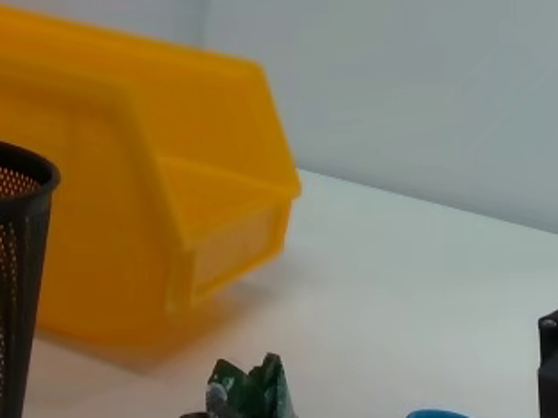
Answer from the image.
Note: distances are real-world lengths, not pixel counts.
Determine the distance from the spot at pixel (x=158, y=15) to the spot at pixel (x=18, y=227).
approximately 53.4 centimeters

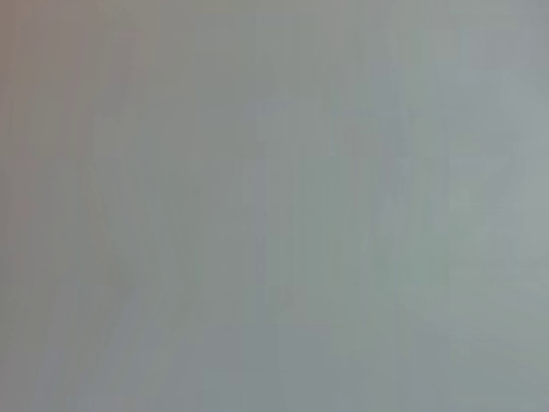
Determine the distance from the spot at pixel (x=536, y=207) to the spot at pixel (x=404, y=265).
approximately 3.5 centimeters

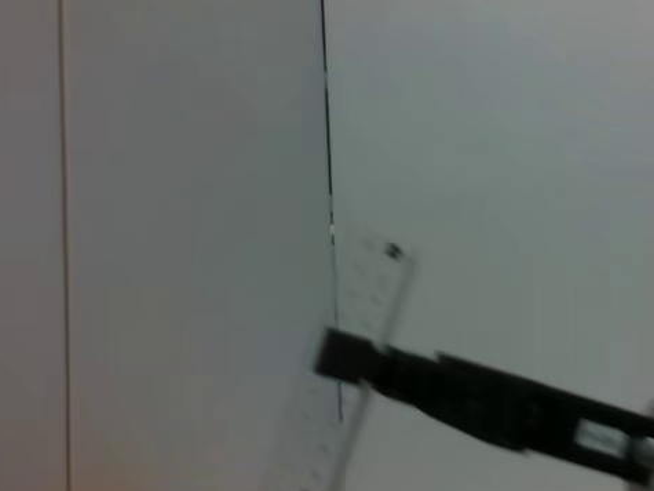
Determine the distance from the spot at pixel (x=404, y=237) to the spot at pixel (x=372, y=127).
approximately 13.3 centimeters

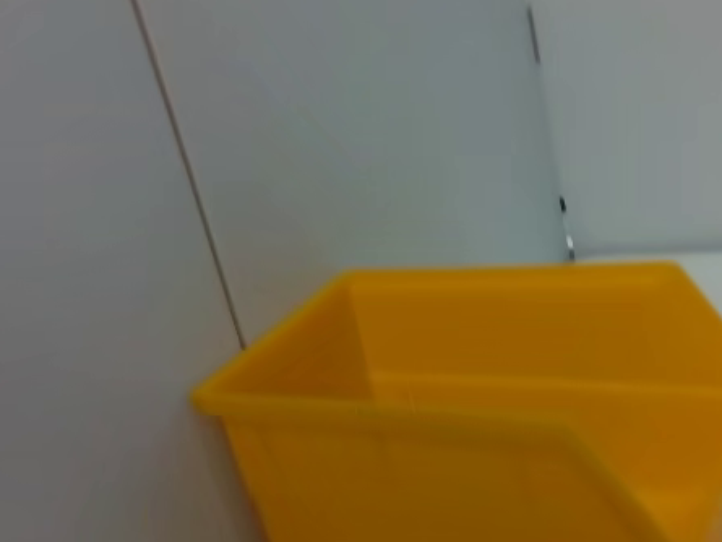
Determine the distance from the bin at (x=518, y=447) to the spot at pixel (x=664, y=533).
approximately 5.7 centimeters

